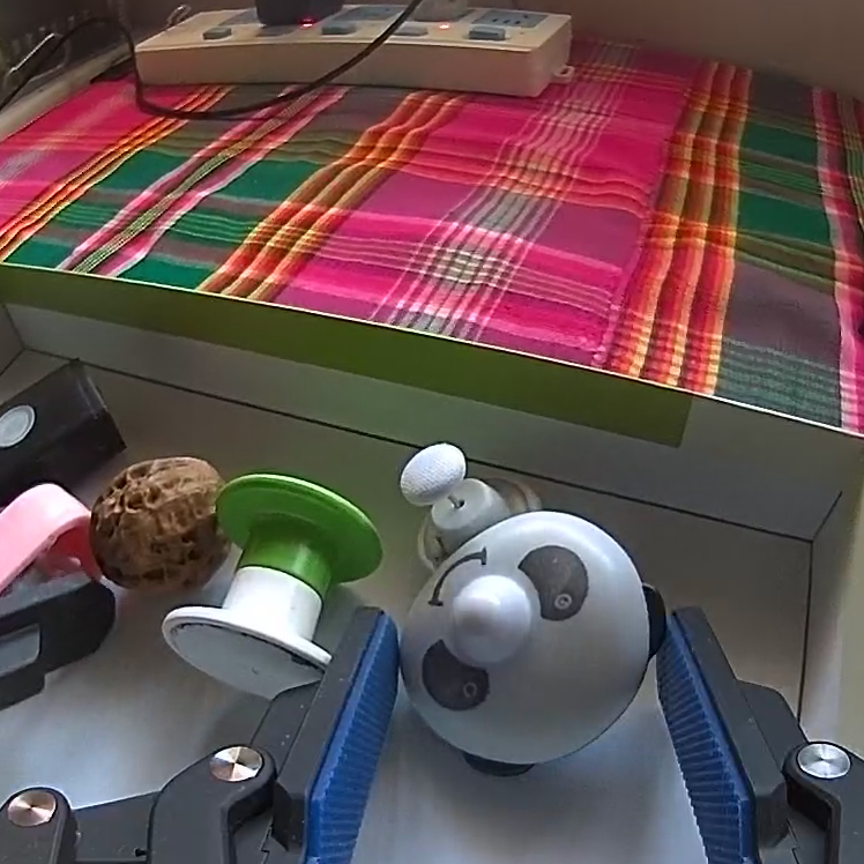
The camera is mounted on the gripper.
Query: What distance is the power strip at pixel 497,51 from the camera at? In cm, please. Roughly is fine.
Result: approximately 29 cm
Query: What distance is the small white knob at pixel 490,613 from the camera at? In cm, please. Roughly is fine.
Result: approximately 11 cm
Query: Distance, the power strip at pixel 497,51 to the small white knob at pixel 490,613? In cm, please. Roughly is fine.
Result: approximately 28 cm
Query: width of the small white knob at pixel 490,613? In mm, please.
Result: approximately 13 mm
